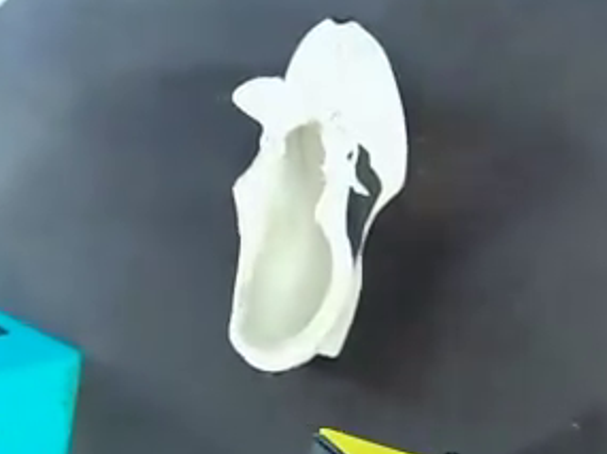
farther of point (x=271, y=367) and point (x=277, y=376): Point (x=277, y=376).
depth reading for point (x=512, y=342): 35.1 cm.
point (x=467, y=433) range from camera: 35.1 cm.
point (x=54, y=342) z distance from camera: 45.0 cm.
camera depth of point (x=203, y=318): 41.8 cm.
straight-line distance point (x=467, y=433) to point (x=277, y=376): 18.5 cm.
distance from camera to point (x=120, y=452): 42.6 cm.
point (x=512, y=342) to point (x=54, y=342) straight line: 48.2 cm.
